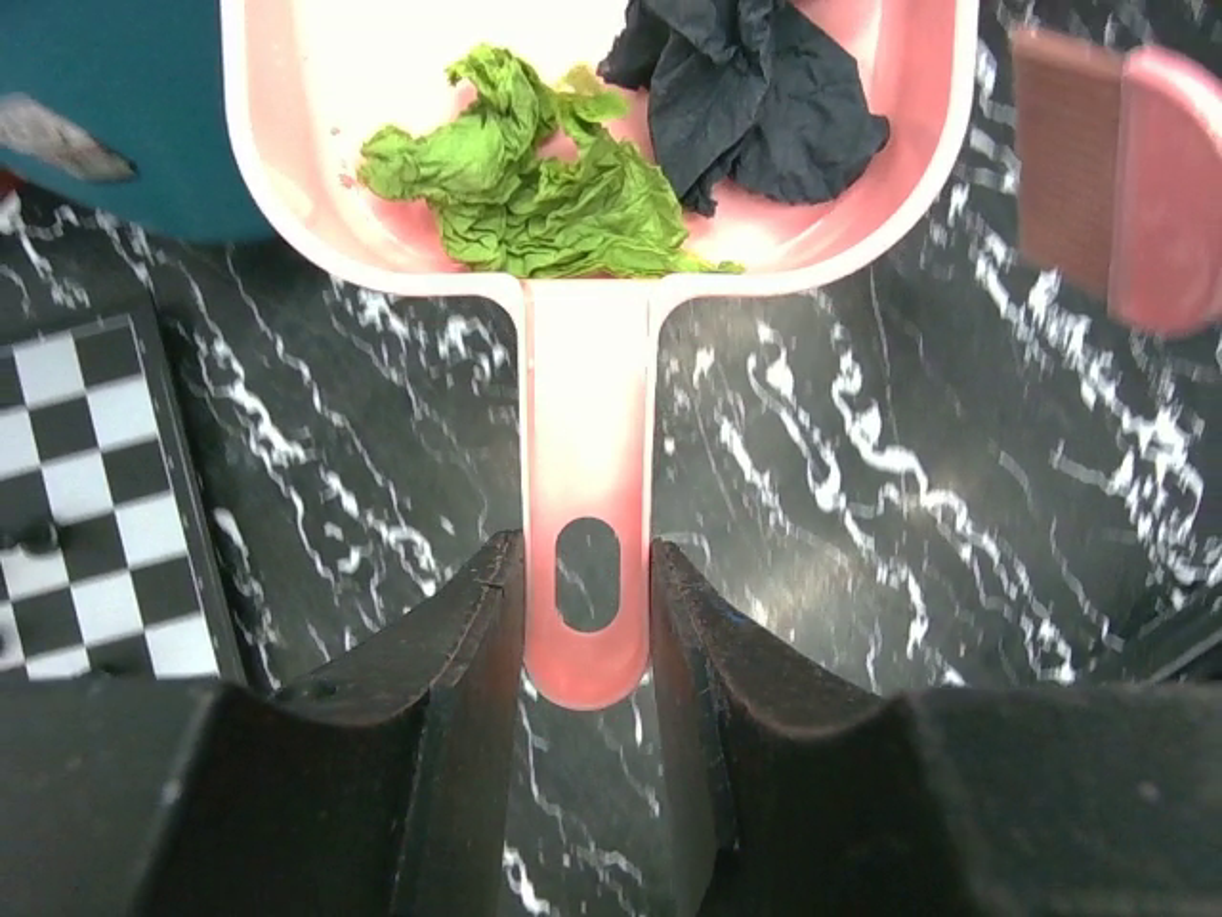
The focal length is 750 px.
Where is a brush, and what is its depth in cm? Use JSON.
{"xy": [1117, 144], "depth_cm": 28.7}
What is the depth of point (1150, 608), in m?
0.46
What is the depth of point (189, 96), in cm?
28.1
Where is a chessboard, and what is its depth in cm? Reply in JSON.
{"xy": [121, 597], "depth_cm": 43.1}
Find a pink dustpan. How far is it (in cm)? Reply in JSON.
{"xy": [319, 75], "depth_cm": 15.5}
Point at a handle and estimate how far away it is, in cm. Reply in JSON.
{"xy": [587, 344], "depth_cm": 13.4}
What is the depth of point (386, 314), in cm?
45.8
